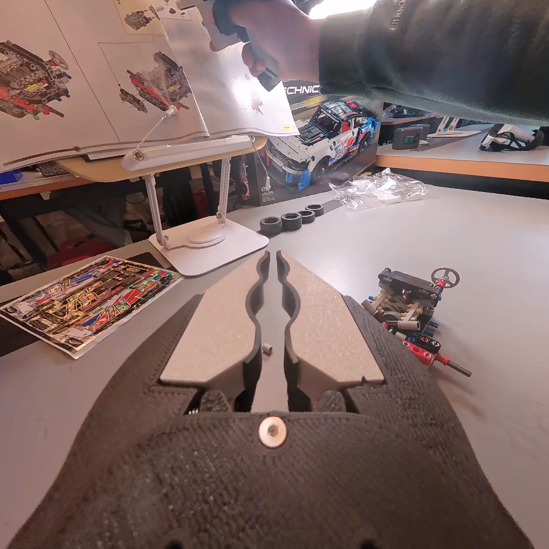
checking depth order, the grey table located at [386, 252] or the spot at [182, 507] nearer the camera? spot at [182, 507]
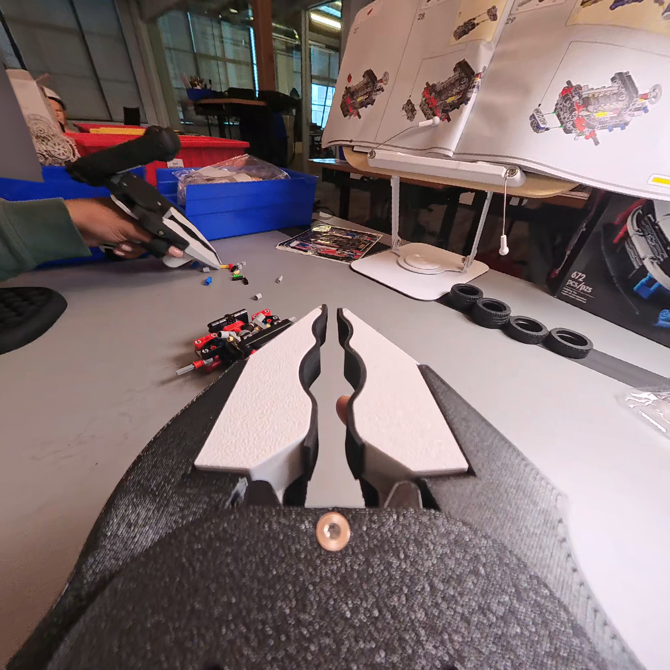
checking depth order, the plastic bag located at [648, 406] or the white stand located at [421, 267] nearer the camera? plastic bag
